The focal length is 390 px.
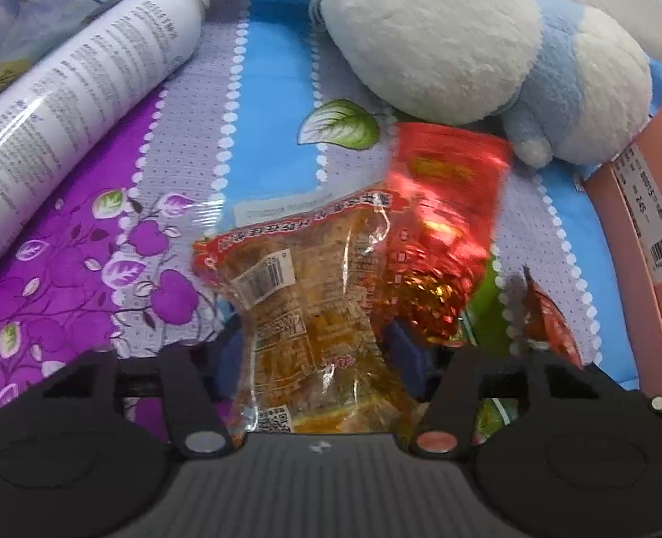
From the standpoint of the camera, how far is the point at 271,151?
197mm

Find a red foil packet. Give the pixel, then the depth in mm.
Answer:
(444, 224), 169 mm

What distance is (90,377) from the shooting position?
79mm

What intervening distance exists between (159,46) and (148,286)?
5.21 inches

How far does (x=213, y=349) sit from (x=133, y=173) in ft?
0.400

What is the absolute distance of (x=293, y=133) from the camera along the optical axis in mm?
204

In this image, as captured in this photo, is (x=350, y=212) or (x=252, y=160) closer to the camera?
(x=350, y=212)

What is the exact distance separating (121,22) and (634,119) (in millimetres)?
309

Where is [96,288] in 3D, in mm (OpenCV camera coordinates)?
(-102, 11, 150)

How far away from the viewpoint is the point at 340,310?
146mm

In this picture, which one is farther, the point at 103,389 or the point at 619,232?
the point at 619,232

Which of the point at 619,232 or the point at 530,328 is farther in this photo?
the point at 619,232

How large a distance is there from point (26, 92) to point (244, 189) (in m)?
0.120

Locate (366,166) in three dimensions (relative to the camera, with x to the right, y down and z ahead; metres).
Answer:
(0.019, -0.054, 0.205)

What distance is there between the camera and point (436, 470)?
0.182 feet

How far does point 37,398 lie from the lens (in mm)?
61

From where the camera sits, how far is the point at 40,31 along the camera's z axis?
0.122 m

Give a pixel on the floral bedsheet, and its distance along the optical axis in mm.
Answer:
[197,124], 196 mm

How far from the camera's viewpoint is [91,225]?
16.1 cm
